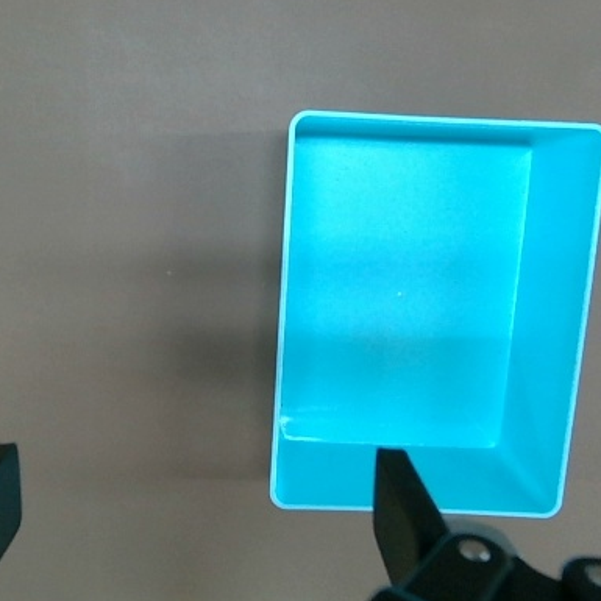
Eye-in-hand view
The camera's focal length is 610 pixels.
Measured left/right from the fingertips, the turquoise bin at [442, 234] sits 19.8 cm to the right.
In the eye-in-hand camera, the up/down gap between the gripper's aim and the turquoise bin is 2.3 cm up.
